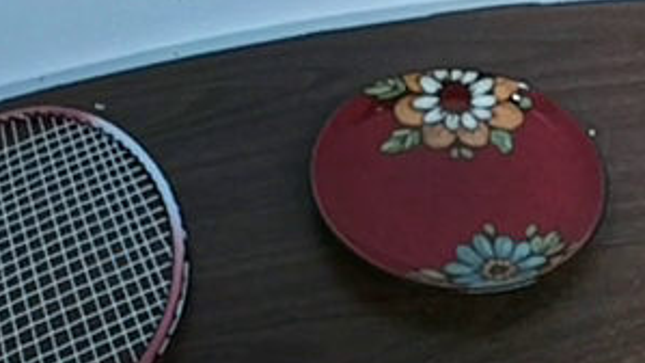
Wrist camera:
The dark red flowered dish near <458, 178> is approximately 0.155 m in width.
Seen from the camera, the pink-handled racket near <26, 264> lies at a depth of 0.356 m.
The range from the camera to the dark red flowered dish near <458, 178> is 0.392 m.
